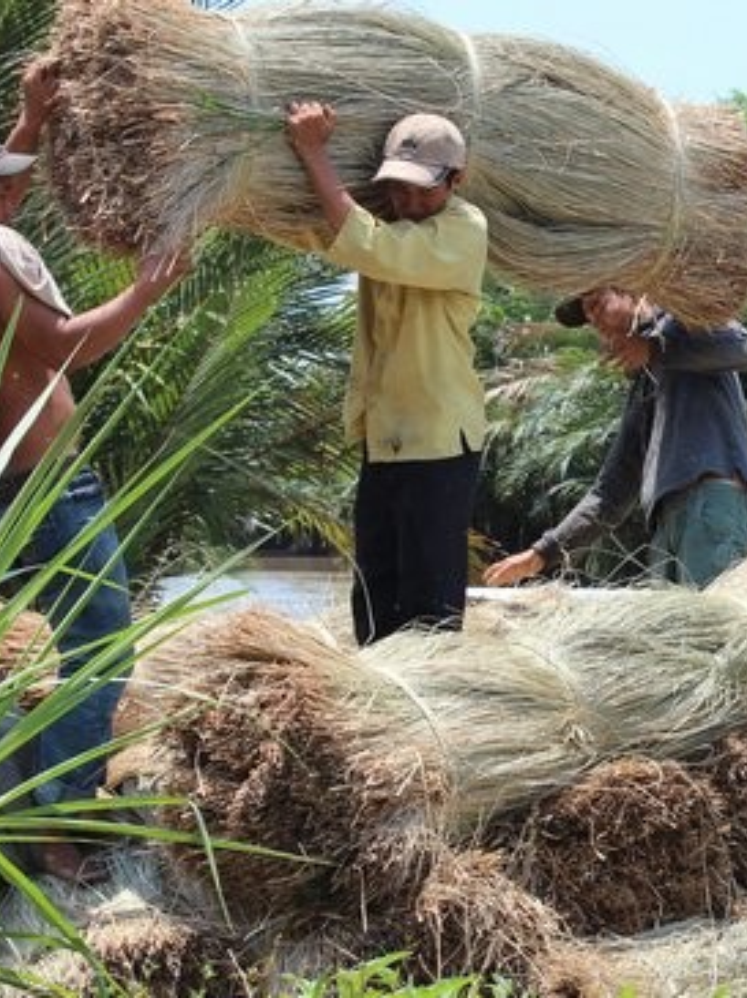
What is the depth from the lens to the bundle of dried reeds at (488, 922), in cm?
596.4
